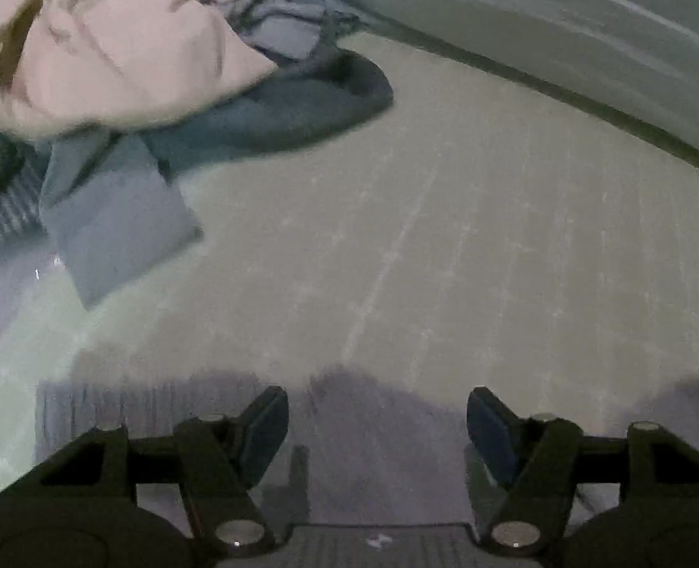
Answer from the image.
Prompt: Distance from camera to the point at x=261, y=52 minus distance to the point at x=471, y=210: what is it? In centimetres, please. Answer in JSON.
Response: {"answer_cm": 6.8}

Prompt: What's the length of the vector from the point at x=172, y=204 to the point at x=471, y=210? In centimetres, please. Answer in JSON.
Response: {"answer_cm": 21.8}

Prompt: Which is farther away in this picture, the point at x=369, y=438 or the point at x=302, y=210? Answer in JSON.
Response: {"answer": "point at x=302, y=210"}

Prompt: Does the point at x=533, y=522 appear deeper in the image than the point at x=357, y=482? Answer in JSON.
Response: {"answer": false}

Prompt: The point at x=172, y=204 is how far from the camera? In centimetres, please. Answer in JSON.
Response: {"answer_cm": 31.1}

